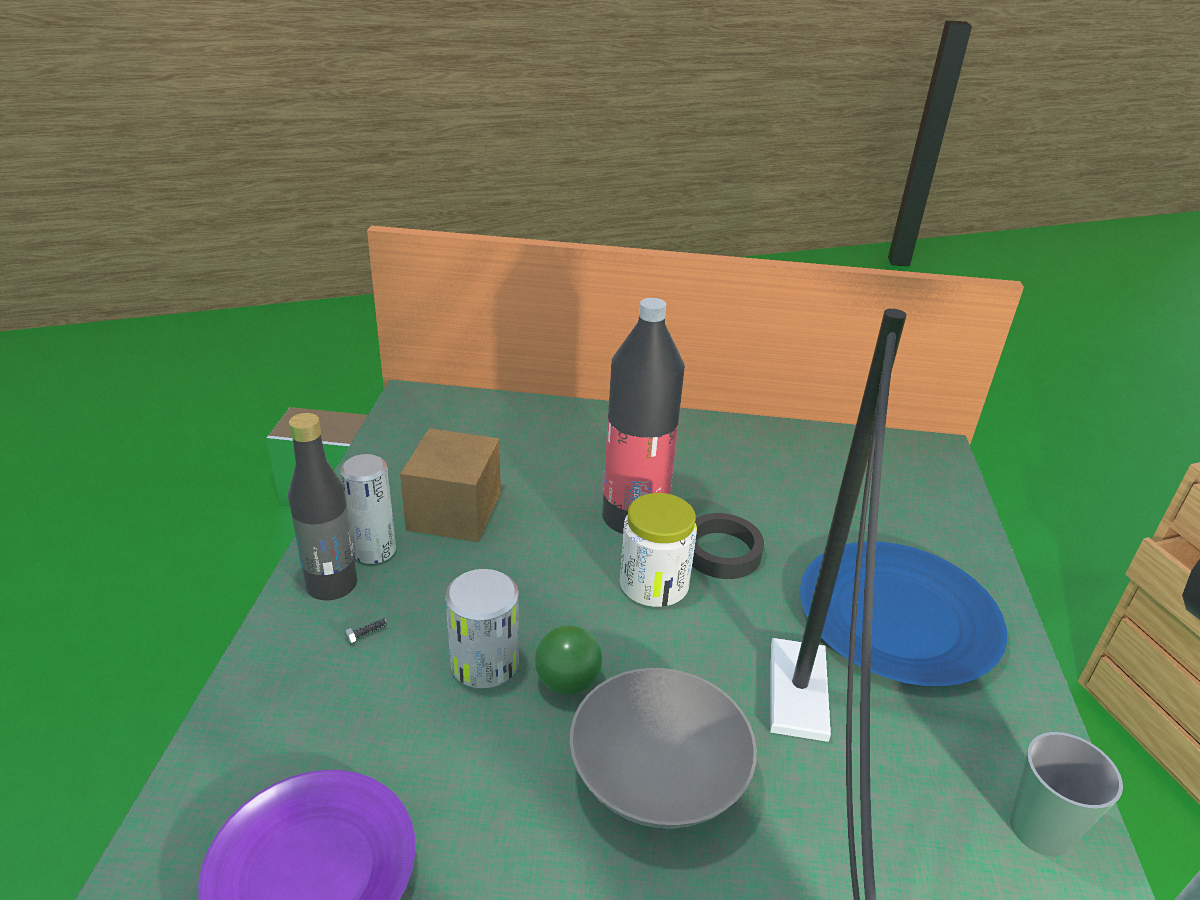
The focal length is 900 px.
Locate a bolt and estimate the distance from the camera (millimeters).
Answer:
[364, 630], 996 millimeters

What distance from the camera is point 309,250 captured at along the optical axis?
3015 mm

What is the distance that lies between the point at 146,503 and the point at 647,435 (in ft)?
5.238

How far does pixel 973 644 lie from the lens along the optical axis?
3.354ft

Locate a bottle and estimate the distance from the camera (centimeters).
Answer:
(642, 414), 106.0 centimeters

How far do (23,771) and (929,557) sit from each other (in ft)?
5.058

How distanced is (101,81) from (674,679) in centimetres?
256.1

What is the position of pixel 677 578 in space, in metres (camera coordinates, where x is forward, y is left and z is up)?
(1.037, -0.090, -0.149)

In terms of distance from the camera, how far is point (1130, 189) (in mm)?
4118

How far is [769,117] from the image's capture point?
331.0 centimetres

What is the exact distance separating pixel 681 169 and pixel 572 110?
48.6 cm

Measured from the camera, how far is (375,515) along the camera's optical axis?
3.463 feet

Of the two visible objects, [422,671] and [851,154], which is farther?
[851,154]

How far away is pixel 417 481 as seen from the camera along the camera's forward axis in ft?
3.624

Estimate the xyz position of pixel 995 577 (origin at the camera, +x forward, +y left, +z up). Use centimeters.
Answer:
(113.3, -50.0, -16.1)

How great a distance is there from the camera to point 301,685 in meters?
0.943

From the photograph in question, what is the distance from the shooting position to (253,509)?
2.169 metres

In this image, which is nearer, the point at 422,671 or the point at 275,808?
the point at 275,808
